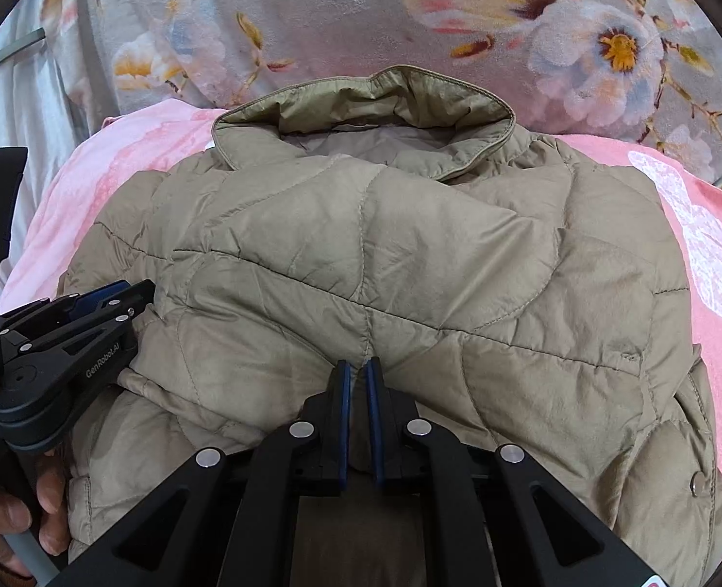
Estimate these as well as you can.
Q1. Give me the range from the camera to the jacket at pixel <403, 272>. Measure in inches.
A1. ~4.6 in

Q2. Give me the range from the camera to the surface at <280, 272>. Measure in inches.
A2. ~4.9 in

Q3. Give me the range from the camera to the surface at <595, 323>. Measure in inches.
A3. ~3.7 in

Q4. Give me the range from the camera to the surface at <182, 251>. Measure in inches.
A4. ~5.6 in

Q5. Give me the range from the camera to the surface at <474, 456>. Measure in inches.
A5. ~2.7 in

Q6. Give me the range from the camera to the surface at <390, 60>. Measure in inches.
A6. ~10.9 in

